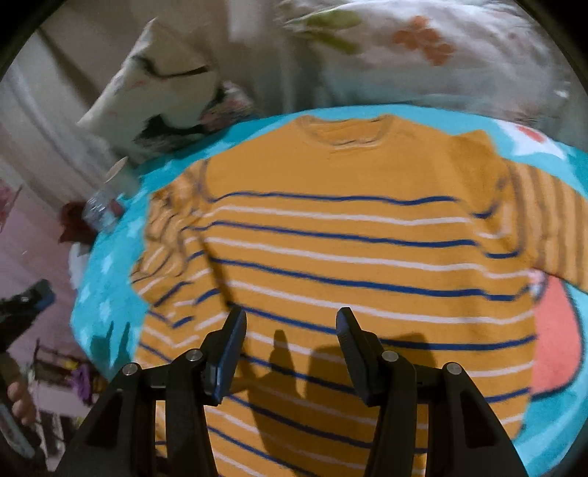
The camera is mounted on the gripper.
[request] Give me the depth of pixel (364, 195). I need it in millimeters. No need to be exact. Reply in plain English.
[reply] Roughly 207 mm.
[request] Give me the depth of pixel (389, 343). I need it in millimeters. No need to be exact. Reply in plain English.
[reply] Roughly 152 mm.
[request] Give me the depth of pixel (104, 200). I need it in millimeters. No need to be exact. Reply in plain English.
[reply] Roughly 363 mm.
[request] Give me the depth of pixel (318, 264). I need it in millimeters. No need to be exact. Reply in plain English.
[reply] Roughly 198 mm.
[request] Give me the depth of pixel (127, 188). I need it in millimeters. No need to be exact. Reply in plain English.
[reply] Roughly 422 mm.
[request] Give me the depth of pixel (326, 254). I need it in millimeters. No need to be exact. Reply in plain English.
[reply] Roughly 198 mm.
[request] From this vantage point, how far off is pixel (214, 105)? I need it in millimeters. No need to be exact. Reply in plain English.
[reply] Roughly 330 mm from the viewpoint.
